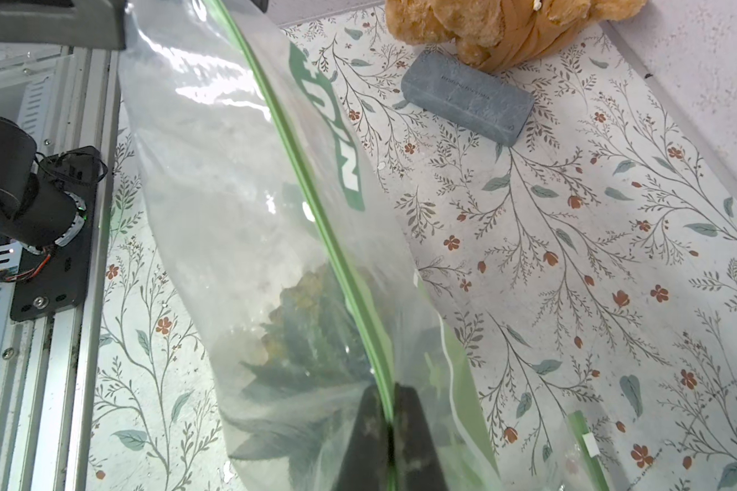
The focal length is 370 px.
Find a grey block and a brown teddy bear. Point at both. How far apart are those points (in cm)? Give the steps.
Grey block: pixel (444, 87), depth ≈ 47.6 cm
Brown teddy bear: pixel (514, 17), depth ≈ 43.9 cm
Offset in the image plane ≈ 10.1 cm
Depth offset = 47.6 - 43.9 = 3.7 cm
Total distance = √(offset in the image plane² + depth offset²) = √(10.1² + 3.7²) = 10.8 cm
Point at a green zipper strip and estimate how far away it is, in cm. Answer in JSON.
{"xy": [577, 423], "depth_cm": 33.4}
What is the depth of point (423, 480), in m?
0.07
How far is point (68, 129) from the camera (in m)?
0.51
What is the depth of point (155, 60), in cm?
11.8
